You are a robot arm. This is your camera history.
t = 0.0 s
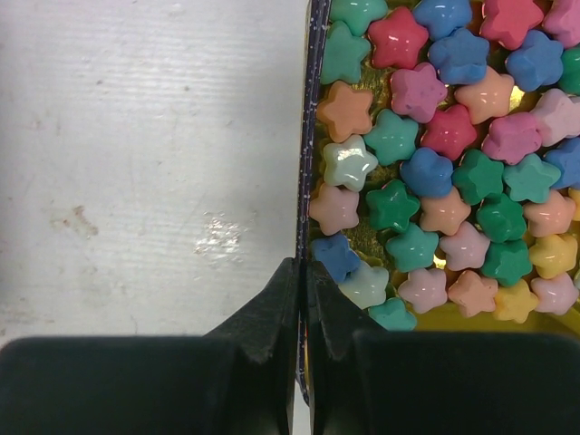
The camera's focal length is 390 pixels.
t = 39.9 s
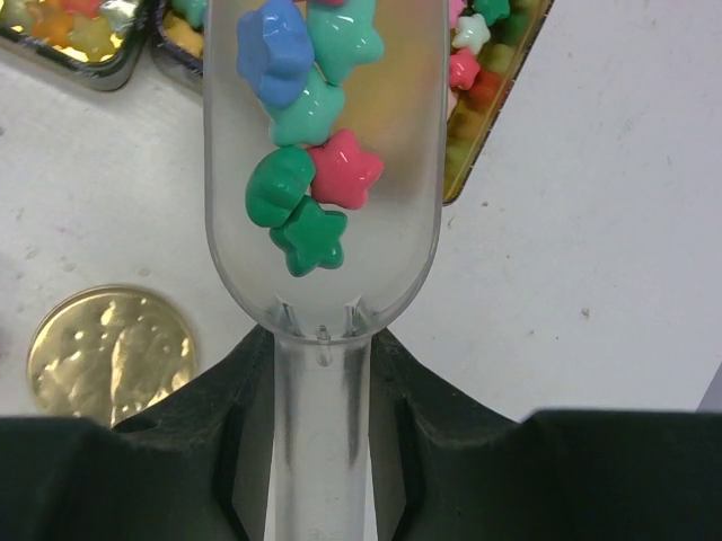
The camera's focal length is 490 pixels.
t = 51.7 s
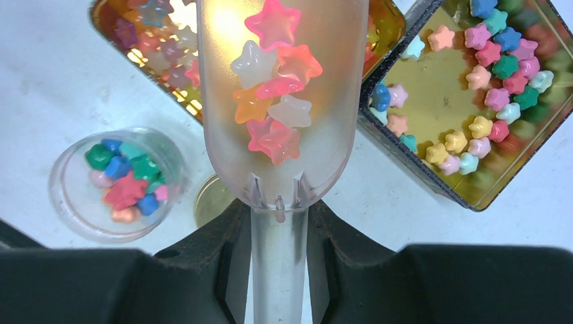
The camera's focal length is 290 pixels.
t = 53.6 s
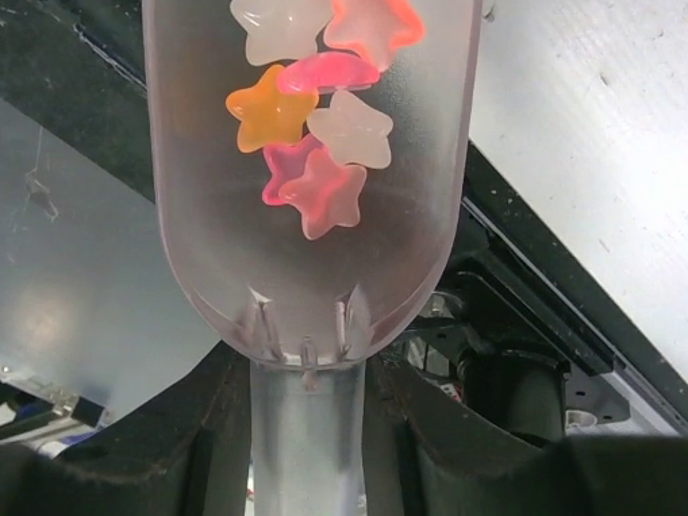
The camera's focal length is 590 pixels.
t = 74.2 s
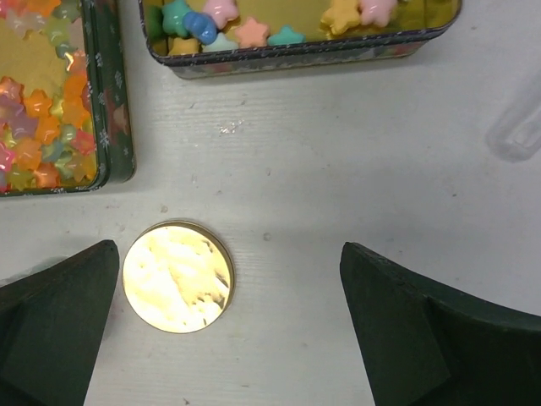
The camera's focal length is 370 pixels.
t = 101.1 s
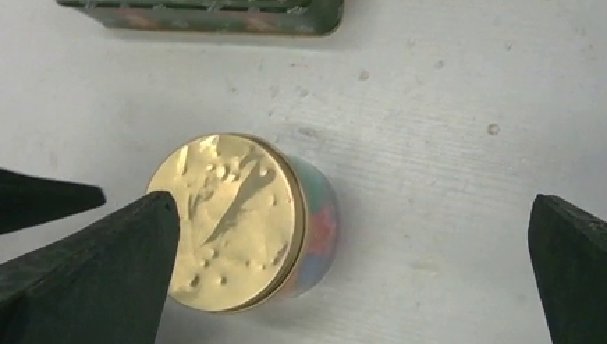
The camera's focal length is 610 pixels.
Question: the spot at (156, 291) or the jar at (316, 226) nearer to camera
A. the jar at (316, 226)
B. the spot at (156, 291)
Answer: B. the spot at (156, 291)

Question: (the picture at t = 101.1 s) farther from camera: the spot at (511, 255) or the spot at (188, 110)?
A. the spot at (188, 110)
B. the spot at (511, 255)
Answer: A. the spot at (188, 110)

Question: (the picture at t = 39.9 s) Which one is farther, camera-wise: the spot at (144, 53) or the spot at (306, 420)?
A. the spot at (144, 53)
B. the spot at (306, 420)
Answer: A. the spot at (144, 53)

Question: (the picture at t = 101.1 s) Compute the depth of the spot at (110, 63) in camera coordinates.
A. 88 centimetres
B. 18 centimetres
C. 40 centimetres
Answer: C. 40 centimetres

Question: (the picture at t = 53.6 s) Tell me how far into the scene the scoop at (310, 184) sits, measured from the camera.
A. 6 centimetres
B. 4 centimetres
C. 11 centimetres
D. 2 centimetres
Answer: C. 11 centimetres

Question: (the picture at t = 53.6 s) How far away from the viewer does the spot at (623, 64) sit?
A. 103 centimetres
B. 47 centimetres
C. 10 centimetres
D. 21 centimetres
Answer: D. 21 centimetres

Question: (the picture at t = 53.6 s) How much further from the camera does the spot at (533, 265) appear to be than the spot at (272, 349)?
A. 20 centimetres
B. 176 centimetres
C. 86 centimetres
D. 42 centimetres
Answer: A. 20 centimetres

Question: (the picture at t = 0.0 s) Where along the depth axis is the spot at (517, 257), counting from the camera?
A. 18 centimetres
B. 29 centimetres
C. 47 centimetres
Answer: A. 18 centimetres

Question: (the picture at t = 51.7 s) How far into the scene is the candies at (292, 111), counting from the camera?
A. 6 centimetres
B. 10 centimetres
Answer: B. 10 centimetres

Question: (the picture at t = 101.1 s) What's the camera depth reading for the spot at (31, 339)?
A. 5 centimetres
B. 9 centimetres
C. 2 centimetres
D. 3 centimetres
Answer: B. 9 centimetres

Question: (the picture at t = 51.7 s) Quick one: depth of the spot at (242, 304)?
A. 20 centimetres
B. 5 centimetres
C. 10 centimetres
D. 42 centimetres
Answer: C. 10 centimetres

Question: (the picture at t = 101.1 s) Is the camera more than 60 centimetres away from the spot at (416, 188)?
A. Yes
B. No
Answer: B. No

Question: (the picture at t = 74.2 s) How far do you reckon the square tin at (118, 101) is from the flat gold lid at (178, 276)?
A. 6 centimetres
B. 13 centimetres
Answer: B. 13 centimetres

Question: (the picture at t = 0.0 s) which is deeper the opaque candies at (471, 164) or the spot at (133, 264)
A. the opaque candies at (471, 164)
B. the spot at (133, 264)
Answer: B. the spot at (133, 264)

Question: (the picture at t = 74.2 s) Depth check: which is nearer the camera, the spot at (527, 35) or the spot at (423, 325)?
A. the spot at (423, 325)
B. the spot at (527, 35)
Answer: A. the spot at (423, 325)

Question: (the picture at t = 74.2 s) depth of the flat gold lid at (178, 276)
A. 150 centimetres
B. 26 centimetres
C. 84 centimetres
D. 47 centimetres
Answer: B. 26 centimetres

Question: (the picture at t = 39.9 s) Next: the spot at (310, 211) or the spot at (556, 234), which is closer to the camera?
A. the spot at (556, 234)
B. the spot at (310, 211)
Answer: B. the spot at (310, 211)

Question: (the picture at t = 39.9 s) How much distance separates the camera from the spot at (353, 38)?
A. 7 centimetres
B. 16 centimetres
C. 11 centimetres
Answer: C. 11 centimetres

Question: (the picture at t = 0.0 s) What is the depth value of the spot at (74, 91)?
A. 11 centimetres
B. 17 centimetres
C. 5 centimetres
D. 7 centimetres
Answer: B. 17 centimetres

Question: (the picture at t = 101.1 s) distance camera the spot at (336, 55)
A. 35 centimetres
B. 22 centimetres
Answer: A. 35 centimetres

